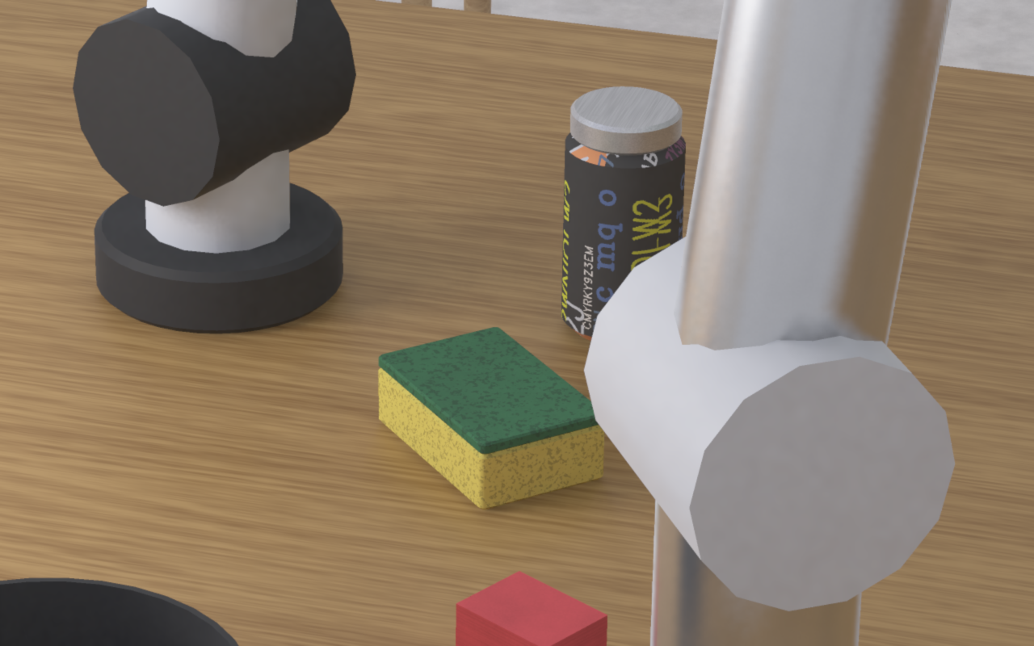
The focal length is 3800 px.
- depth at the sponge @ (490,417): 1.8 meters
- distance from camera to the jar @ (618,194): 1.9 meters
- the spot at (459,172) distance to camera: 2.1 meters
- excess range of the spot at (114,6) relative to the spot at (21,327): 0.4 meters
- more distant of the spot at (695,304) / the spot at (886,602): the spot at (886,602)
